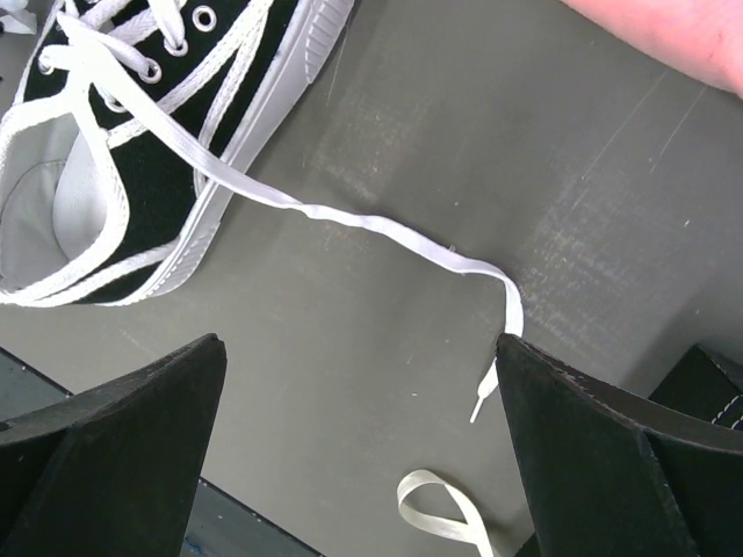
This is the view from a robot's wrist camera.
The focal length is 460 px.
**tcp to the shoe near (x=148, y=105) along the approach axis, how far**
0.070 m.

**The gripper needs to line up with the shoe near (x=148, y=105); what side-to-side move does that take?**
Left by 0.075 m.

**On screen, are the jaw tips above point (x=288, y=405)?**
Yes.

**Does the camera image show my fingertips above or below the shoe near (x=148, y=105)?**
Below.

